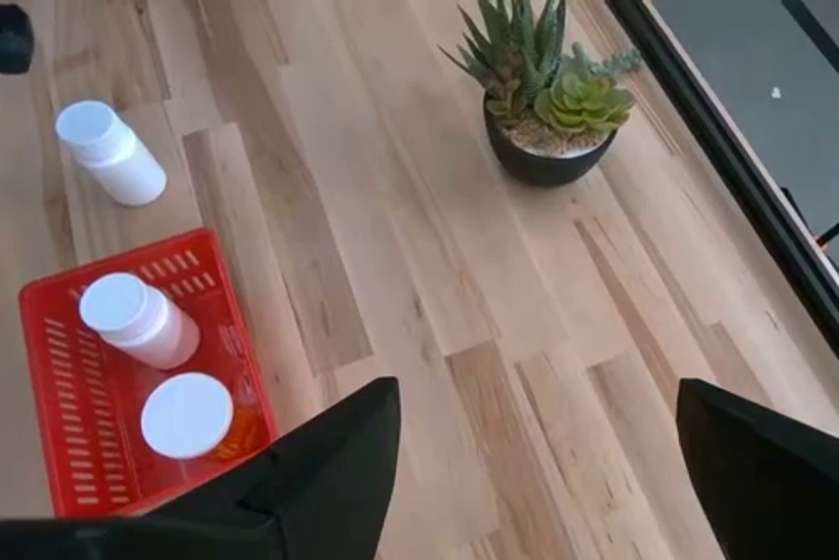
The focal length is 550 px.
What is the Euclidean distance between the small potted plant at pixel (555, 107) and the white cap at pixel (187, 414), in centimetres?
30.0 centimetres.
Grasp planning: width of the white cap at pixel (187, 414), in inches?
1.8 inches.
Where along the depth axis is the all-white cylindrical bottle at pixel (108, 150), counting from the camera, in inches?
14.1 inches.
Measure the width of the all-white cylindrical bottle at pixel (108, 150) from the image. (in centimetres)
4.0 centimetres.
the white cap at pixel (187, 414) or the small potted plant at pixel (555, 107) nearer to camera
The white cap.
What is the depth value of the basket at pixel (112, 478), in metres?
0.318 metres.
